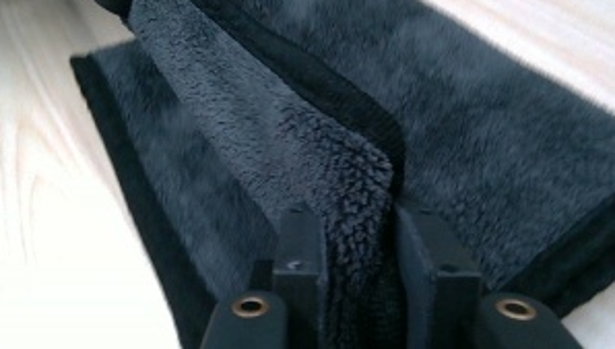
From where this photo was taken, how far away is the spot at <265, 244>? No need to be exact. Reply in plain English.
It's roughly 123 mm from the lens.
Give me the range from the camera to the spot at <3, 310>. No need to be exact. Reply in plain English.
Approximately 146 mm.
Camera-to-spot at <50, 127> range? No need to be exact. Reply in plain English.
That's 204 mm.
